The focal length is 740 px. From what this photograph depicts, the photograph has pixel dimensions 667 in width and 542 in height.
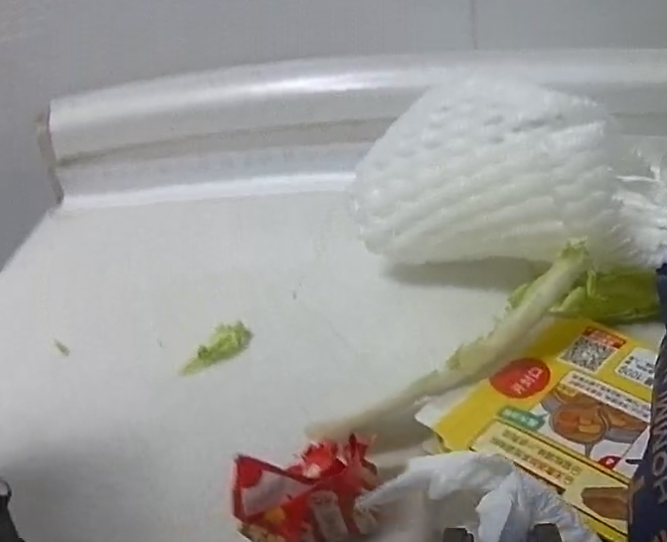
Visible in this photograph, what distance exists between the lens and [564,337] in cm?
23.5

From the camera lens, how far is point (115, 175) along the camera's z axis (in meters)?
0.43

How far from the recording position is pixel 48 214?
0.44 m

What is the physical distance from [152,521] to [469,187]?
0.16 metres

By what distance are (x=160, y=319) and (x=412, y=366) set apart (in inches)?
4.75

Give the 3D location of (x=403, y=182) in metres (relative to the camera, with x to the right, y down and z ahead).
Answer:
(0.025, -0.033, 0.278)

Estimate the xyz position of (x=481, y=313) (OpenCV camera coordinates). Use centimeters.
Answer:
(5.8, 1.7, 28.7)

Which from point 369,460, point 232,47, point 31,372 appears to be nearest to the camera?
point 369,460

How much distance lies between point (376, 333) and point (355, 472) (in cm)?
9.6

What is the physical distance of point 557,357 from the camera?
22.8cm

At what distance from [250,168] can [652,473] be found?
29.5 centimetres

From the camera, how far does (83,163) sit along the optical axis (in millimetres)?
429

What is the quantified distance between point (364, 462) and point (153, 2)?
28.4 centimetres

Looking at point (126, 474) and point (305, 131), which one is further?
point (305, 131)

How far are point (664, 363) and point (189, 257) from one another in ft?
0.79

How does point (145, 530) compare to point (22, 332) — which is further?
point (22, 332)

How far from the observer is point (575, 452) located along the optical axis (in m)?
0.20

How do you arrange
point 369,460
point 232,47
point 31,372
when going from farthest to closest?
1. point 232,47
2. point 31,372
3. point 369,460

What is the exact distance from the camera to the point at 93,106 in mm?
409

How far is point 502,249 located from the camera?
0.27 m

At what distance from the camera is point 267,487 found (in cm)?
20.3

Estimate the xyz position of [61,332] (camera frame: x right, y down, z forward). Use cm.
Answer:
(-13.0, 2.5, 33.5)

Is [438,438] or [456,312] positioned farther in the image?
[456,312]
